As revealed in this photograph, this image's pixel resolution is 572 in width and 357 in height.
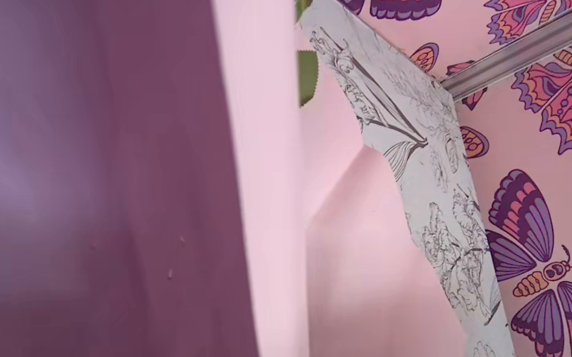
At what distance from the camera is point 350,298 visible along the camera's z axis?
32.7 centimetres

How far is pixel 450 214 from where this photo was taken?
21.90 inches

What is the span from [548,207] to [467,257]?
0.199 m

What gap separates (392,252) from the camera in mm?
405

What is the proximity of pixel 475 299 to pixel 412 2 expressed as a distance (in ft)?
1.252

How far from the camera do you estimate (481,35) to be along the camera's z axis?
66.9 centimetres

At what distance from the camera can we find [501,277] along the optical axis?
0.674 metres

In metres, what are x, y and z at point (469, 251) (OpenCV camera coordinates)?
(0.261, 0.099, 0.568)

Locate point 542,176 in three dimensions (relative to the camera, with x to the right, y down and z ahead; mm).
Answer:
(419, 0, 660)

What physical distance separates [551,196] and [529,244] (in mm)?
79

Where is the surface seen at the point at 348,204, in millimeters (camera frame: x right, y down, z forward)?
(55, 24, 367)

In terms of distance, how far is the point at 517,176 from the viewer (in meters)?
0.685

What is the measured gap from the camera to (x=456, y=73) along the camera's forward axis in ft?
2.466

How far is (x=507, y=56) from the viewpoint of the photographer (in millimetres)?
707

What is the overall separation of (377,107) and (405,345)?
25.3 cm

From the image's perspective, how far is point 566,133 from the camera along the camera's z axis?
2.127 ft
